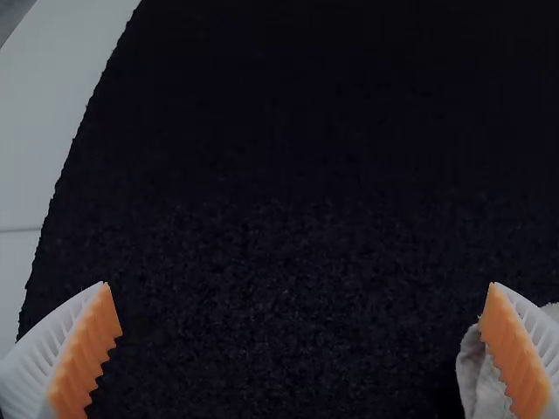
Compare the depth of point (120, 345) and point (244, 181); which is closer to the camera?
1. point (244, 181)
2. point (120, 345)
2. point (120, 345)

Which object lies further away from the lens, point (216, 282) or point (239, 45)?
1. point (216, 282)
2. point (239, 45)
2. point (239, 45)

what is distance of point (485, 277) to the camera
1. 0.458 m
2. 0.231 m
2. 0.231 m

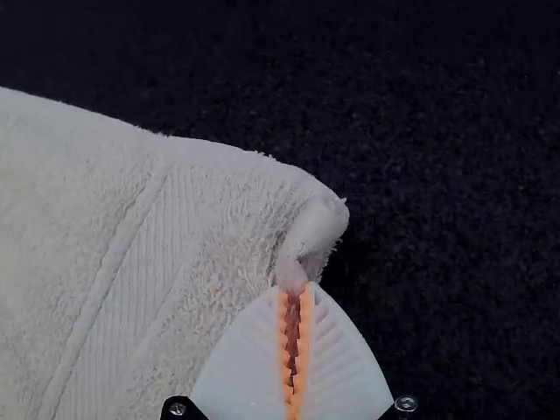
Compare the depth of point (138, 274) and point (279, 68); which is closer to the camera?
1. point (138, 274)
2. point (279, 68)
1. point (138, 274)

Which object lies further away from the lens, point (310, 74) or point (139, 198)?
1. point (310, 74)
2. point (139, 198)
1. point (310, 74)

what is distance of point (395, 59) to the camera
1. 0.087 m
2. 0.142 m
2. 0.142 m

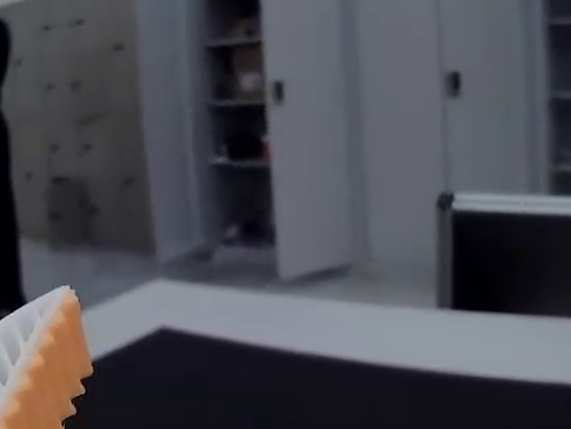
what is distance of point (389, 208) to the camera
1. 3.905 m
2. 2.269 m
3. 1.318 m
1. 3.905 m

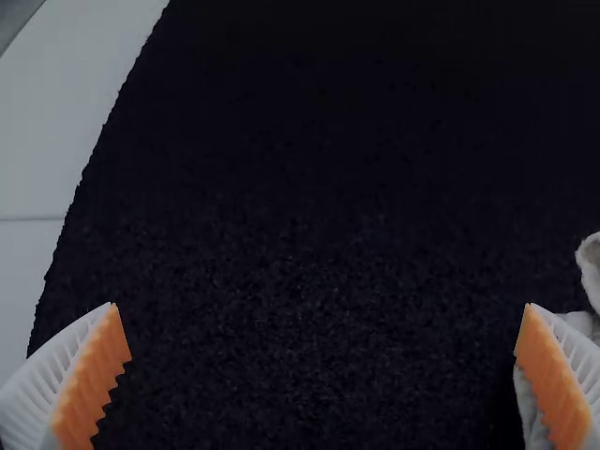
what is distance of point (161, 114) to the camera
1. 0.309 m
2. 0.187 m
1. 0.309 m

